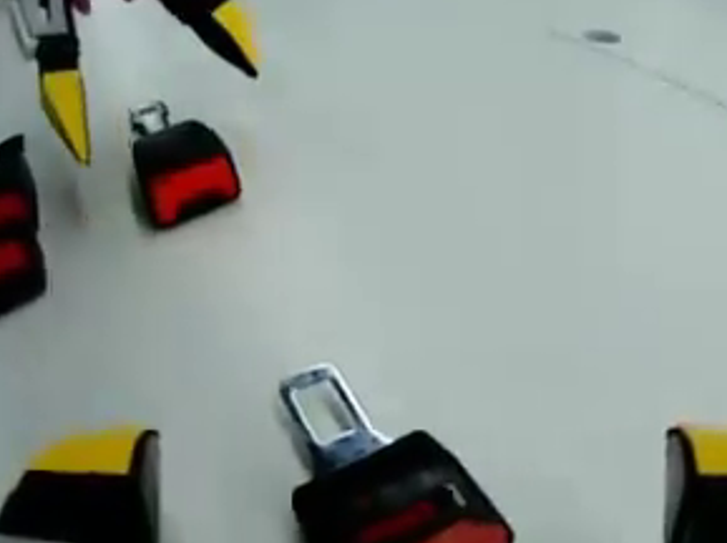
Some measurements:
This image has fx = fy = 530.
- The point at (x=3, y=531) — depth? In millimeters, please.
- 71 mm
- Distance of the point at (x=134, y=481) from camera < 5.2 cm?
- No
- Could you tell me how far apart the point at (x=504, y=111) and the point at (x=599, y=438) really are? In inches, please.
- 9.1 in
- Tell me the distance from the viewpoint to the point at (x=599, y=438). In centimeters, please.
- 16.6 cm
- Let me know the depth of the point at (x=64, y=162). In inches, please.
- 12.7 in
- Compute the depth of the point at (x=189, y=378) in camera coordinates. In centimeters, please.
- 19.6 cm
